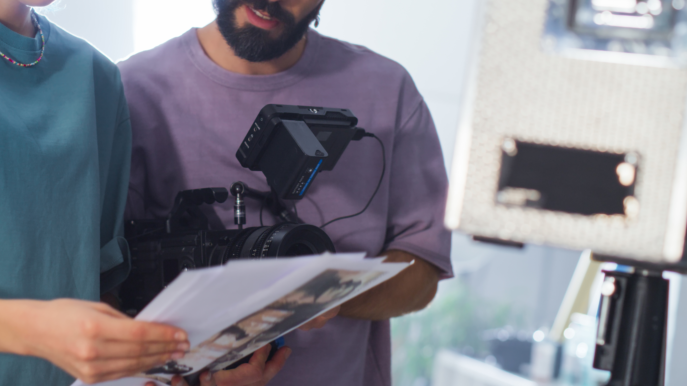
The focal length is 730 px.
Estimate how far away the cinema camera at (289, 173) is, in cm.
94.7
